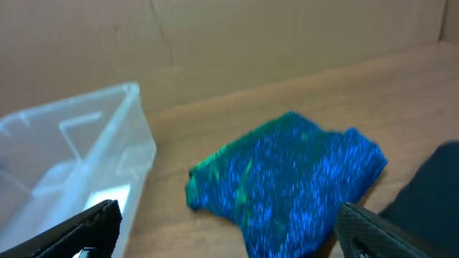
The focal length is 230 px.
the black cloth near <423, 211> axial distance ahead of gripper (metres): 0.118
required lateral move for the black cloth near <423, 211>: right
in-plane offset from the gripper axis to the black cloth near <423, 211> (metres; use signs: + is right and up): 0.210, -0.114
